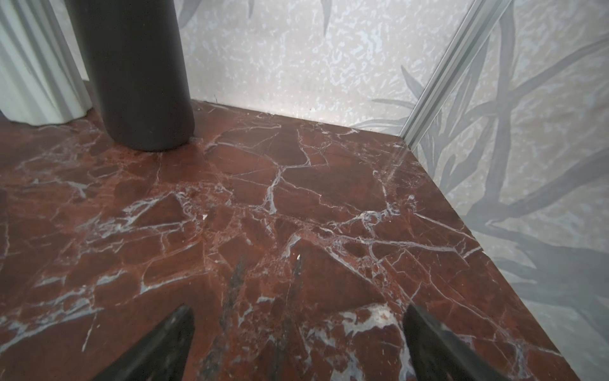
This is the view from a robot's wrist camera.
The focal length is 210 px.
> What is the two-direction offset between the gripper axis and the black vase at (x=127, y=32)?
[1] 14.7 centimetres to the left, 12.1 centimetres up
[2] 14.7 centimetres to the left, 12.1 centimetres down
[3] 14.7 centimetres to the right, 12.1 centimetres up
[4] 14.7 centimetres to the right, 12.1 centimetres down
[1]
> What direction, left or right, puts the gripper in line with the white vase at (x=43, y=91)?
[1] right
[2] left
[2]
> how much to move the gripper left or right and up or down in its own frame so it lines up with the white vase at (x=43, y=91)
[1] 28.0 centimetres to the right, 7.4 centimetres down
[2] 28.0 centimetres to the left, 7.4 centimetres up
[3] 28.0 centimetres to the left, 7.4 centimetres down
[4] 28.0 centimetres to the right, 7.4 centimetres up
[2]
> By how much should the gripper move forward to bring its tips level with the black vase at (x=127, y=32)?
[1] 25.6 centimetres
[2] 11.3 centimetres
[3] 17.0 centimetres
[3]
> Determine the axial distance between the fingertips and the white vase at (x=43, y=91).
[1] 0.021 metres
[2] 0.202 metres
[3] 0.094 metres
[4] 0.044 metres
[2]
